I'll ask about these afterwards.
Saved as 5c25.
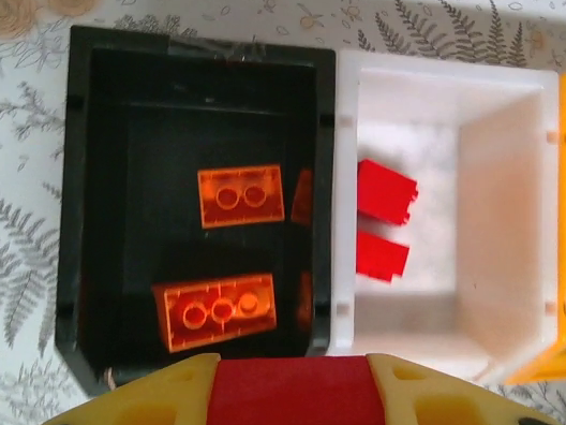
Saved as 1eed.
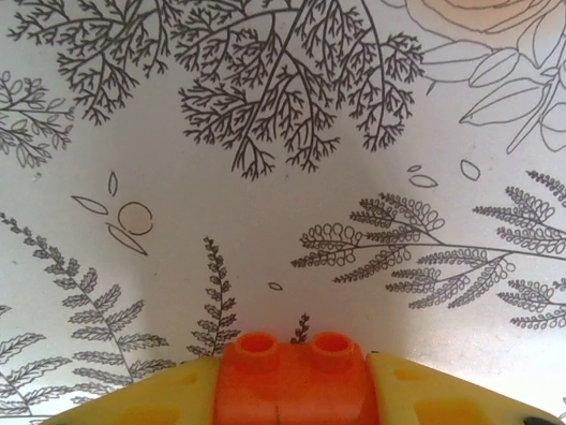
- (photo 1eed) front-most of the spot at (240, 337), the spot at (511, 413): The spot at (511, 413)
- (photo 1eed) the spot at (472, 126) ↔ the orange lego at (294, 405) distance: 7 cm
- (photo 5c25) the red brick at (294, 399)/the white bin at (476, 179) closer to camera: The red brick
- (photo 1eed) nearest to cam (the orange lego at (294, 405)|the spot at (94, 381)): The orange lego at (294, 405)
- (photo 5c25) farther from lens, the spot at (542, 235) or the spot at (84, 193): The spot at (542, 235)
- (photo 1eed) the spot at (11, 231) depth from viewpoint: 9 cm
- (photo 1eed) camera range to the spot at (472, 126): 9 cm
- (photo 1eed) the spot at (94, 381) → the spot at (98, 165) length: 5 cm
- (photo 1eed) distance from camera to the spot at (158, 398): 7 cm
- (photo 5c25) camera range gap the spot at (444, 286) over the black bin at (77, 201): 10 cm
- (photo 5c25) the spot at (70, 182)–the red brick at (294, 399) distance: 15 cm
